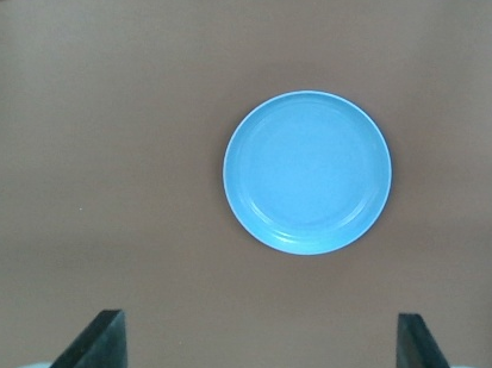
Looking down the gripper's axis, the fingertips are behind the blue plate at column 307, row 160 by 39.7cm.
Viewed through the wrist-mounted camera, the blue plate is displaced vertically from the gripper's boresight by 1.0cm up.
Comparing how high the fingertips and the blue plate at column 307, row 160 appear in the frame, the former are lower.
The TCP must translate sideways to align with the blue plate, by 2.9cm to the right.
